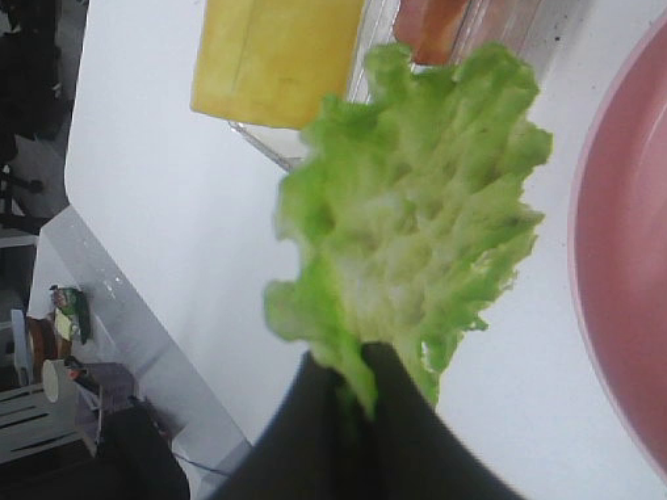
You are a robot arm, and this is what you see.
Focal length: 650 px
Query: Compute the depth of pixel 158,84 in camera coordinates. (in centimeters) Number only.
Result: 51
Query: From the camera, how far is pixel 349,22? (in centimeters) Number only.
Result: 34
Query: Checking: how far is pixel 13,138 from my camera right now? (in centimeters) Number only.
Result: 217
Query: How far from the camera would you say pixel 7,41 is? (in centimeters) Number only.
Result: 235
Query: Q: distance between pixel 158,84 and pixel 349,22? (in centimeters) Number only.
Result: 22
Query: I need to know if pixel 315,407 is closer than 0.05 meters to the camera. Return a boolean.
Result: False
